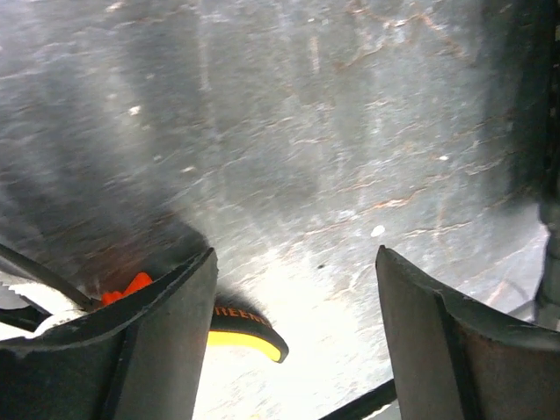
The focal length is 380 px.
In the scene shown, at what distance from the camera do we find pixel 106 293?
0.451 ft

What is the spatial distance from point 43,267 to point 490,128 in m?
0.228

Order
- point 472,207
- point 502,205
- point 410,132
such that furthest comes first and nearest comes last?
point 502,205 → point 472,207 → point 410,132

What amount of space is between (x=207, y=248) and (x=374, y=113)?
91mm

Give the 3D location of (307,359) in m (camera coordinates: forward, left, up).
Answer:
(0.222, -0.016, -0.088)

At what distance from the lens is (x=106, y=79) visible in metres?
0.108

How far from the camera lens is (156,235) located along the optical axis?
13.8cm

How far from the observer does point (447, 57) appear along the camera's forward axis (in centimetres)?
17.2

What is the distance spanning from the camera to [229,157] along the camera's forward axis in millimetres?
139

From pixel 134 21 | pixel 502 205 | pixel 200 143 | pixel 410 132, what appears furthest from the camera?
pixel 502 205

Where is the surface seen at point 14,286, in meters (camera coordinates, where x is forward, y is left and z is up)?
(0.115, 0.078, -0.023)

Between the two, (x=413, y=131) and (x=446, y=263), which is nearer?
(x=413, y=131)

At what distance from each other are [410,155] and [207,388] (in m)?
0.154

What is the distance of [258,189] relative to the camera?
0.496 ft

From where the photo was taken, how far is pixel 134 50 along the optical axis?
109 millimetres

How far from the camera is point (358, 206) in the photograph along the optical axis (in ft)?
0.609

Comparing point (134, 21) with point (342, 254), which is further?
point (342, 254)

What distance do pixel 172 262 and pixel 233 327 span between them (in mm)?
42

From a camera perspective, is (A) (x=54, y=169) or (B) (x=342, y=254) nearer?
(A) (x=54, y=169)

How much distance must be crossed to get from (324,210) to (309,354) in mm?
96

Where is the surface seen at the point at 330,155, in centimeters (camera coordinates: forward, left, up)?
(16.2, -2.2, 2.3)

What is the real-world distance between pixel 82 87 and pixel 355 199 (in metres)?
0.122

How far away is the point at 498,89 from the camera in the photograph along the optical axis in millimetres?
204
